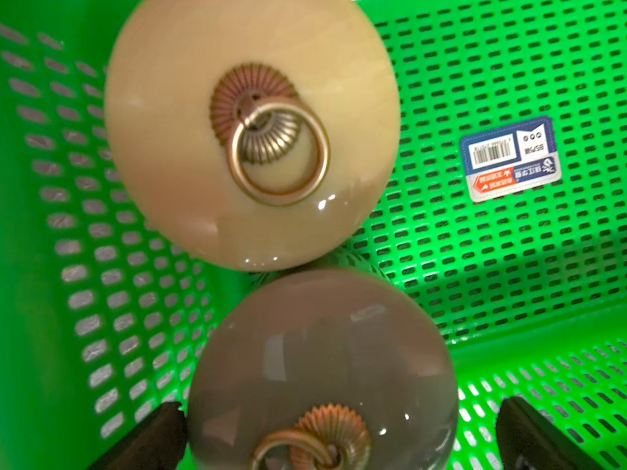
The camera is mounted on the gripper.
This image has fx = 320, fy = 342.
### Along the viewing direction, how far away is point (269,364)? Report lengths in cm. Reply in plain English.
The distance from the camera to point (269,364) is 9.1 cm.

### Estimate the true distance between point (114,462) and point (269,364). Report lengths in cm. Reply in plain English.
The distance of point (114,462) from point (269,364) is about 3.7 cm.

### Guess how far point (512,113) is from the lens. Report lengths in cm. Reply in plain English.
The range from the camera to point (512,113) is 17.4 cm.

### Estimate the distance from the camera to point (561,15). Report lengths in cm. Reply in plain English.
The distance between the lens and point (561,15) is 17.0 cm.

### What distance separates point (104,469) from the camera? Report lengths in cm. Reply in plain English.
The camera's distance to point (104,469) comes out to 7.3 cm.

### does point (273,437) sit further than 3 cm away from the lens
yep

